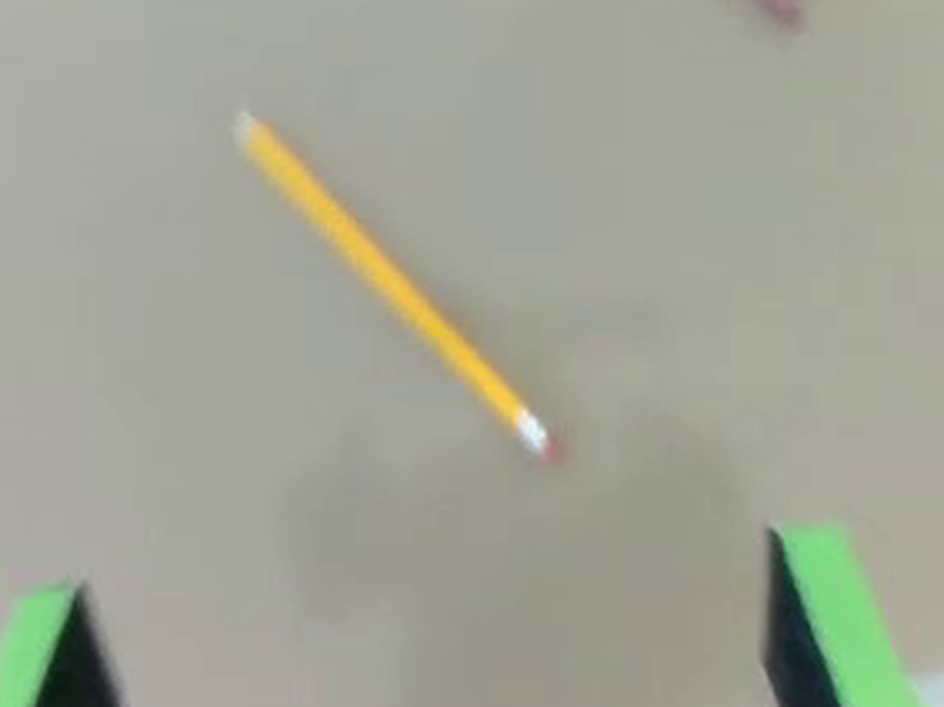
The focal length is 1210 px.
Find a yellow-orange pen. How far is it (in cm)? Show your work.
Position in the image: (271, 158)
Opposite edges: (239, 122), (555, 456)
Size in pixels = sqrt((555 - 239)^2 + (456 - 122)^2) = 460 px
True size: about 18.2 cm
Distance from the camera = focal length * true size / size in pixels = 1210 * 18.2 / 460 = 47.9 cm
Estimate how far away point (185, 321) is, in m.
0.48
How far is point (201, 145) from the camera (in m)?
0.49
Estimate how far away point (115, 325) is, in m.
0.49
